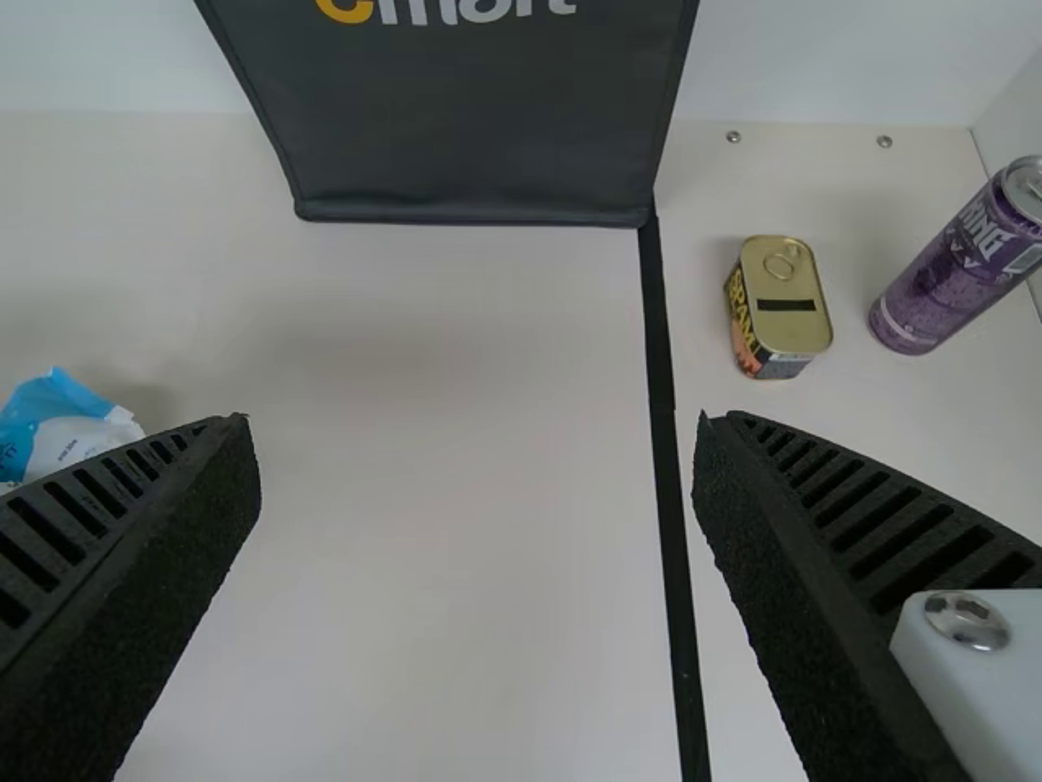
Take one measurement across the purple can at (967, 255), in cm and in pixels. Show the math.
True span ≈ 5.5 cm
Opposite edges: (942, 231), (1006, 292)
Span in pixels = √((1006 − 942)² + (292 − 231)²) = 88 px
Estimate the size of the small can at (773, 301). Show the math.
True span ≈ 10.9 cm
Opposite edges: (757, 237), (792, 376)
Span in pixels = √((792 − 757)² + (376 − 237)²) = 143 px
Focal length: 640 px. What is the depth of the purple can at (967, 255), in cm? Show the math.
Distance from the camera = focal length × true span / span in pixels = 640 × 5.5 / 88 = 40.0 cm
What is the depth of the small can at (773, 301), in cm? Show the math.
Distance from the camera = focal length × true span / span in pixels = 640 × 10.9 / 143 = 48.8 cm
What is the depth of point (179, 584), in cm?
8.7
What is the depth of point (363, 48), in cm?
39.7
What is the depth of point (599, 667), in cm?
39.6
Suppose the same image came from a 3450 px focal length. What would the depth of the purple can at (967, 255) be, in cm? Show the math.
Distance from the camera = focal length × true span / span in pixels = 3450 × 5.5 / 88 = 215.6 cm
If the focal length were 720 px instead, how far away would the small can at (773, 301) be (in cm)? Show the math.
Distance from the camera = focal length × true span / span in pixels = 720 × 10.9 / 143 = 54.9 cm
